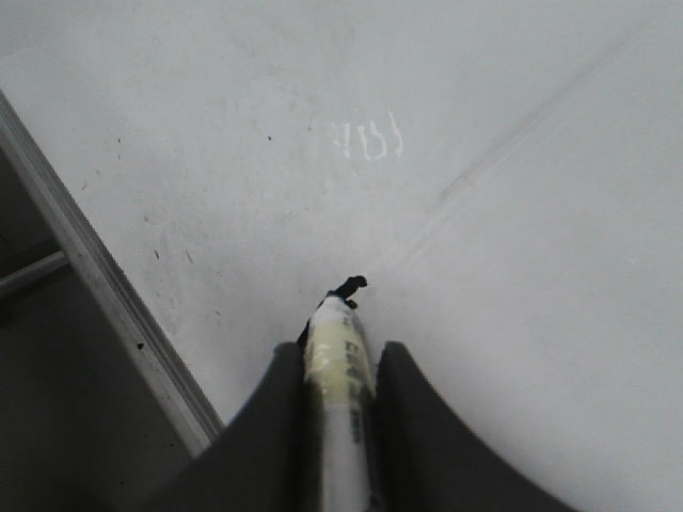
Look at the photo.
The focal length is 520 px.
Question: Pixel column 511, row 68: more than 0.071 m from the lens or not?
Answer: yes

